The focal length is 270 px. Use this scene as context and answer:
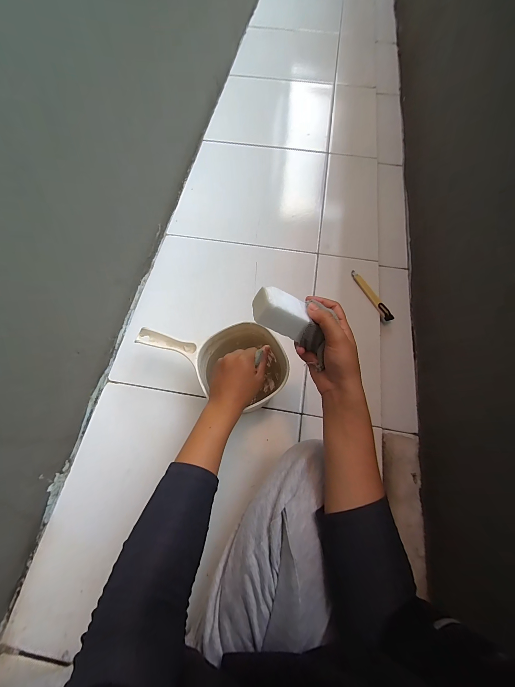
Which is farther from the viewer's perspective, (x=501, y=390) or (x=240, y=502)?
(x=240, y=502)

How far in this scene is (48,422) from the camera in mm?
424

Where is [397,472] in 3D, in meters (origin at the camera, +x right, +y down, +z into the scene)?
(0.254, 0.232, 0.485)

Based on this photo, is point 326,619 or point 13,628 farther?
point 13,628

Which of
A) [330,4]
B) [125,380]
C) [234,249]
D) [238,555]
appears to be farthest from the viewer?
[330,4]

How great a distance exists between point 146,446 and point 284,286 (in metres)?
0.45

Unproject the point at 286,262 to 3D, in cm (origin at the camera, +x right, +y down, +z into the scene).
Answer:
(7.1, -19.9, 66.3)

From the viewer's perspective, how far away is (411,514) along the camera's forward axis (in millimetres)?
462

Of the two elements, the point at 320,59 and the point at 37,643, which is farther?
the point at 320,59

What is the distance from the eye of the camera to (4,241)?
1.035 feet

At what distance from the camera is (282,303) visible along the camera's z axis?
0.31 meters

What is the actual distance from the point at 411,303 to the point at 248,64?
3.747ft

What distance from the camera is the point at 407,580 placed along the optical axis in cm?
27.3

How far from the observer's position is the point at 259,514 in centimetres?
33.0

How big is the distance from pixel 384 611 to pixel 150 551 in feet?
0.75

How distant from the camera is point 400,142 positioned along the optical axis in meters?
0.85

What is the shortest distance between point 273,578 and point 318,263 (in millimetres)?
599

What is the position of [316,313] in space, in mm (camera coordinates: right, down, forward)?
(69, -36, 315)

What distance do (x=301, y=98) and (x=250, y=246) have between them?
736 mm

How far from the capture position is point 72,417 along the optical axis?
0.47 m

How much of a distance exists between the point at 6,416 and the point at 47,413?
0.221ft

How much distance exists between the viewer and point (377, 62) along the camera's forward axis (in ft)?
3.33

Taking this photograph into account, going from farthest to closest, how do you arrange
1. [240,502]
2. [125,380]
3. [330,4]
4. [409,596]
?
1. [330,4]
2. [125,380]
3. [240,502]
4. [409,596]
